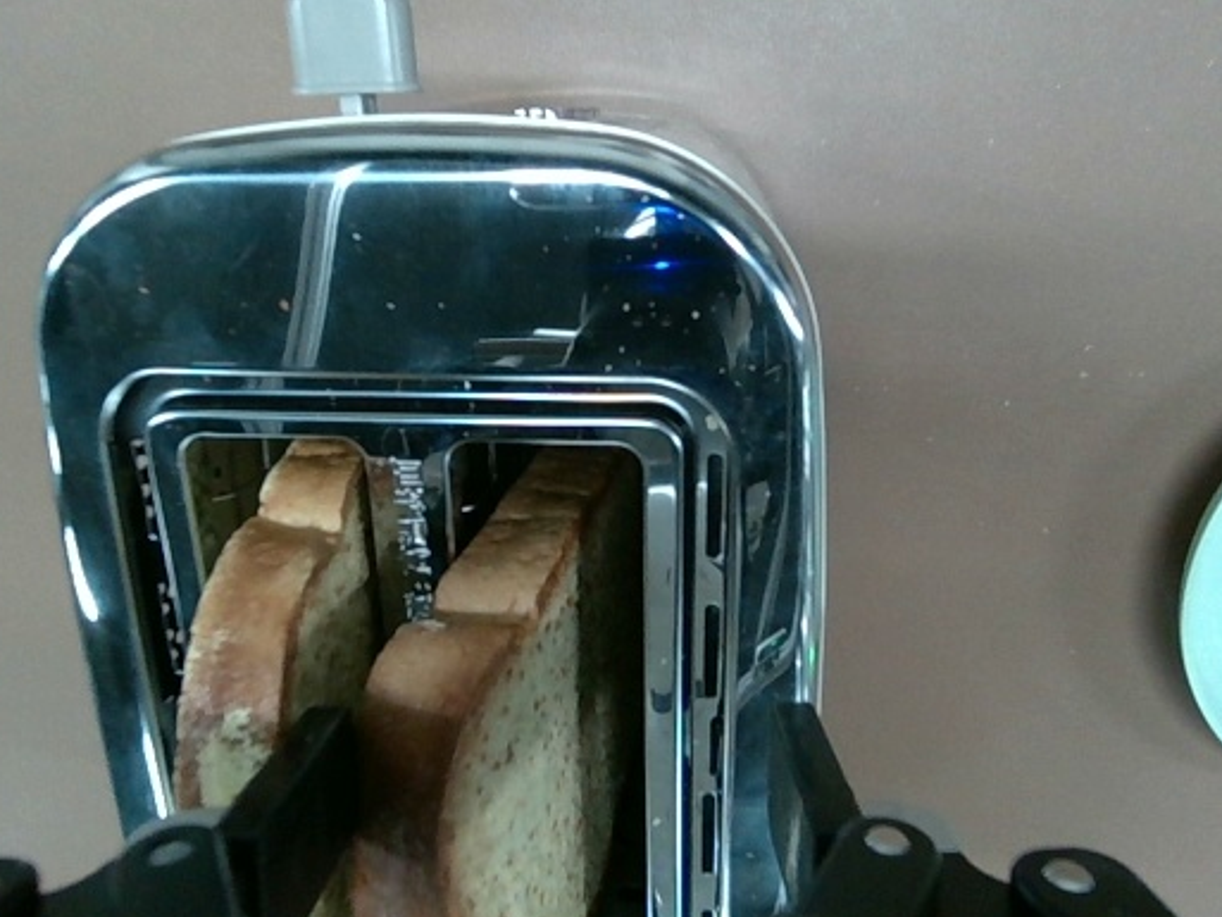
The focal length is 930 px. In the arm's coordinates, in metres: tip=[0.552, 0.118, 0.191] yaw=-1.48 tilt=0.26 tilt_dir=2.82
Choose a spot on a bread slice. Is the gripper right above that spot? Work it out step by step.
Bread slice: at (499, 722)
Where the gripper would land: (562, 735)
Gap right in the picture: about -0.008 m
Gap up in the picture: about 0.015 m
Picture right, in the arm's axes = (cos(yaw), sin(yaw)) = (cos(-1.48), sin(-1.48)) = (0.091, -0.996)
Picture up, in the arm's axes = (-sin(yaw), cos(yaw)) = (0.996, 0.091)
Move = gap right * picture right + gap up * picture up = -0.008 * (0.091, -0.996) + 0.015 * (0.996, 0.091) = (0.014, 0.009) m
New position = tip + move = (0.552, 0.118) + (0.014, 0.009) = (0.566, 0.127) m
Distance to move = sqrt(0.014^2 + 0.009^2) = 0.017 m
Lined up (within 0.02 m)? 0.017 < 0.02, so yes
